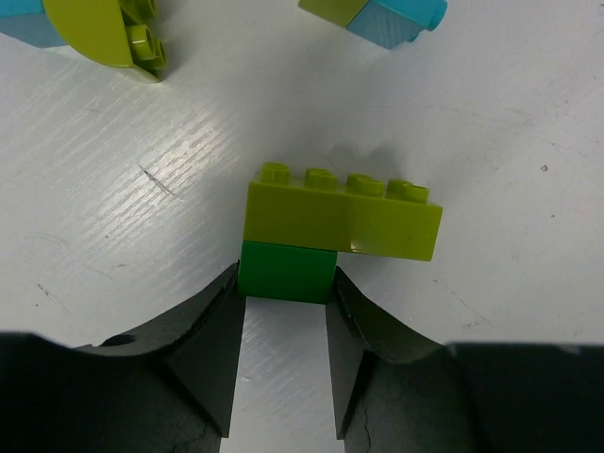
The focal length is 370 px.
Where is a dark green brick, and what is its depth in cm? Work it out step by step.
Location: (286, 272)
Opposite edges: (240, 267), (332, 279)
Apparent span = sqrt((332 - 240)^2 + (279 - 267)^2) = 93 px
Physical span ≈ 3.1 cm
Distance = focal length * physical span / apparent span = 370 * 3.1 / 93 = 12.3 cm
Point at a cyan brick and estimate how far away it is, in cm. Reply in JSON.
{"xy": [402, 17], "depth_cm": 10.9}
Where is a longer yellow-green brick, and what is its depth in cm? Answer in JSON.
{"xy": [344, 217], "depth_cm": 12.0}
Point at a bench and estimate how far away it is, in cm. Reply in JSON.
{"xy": [142, 236], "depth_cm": 14.5}
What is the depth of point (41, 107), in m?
0.130
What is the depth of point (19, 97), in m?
0.128
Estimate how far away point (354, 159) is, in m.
0.147
